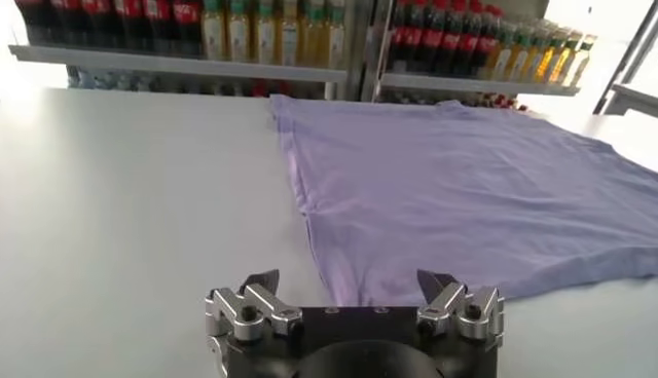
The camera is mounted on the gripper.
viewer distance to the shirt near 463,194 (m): 0.39
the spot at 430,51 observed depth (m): 1.14
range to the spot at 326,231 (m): 0.29
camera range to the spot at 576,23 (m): 1.39
